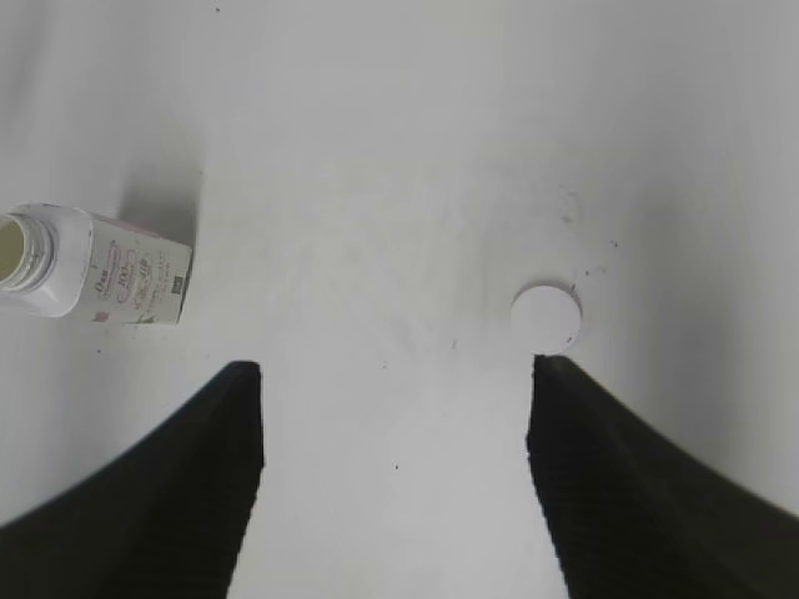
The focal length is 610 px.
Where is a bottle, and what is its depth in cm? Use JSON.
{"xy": [76, 262], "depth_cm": 30.9}
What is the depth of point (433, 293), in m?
0.361
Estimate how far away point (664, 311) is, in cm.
33.0
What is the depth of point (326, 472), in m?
0.366
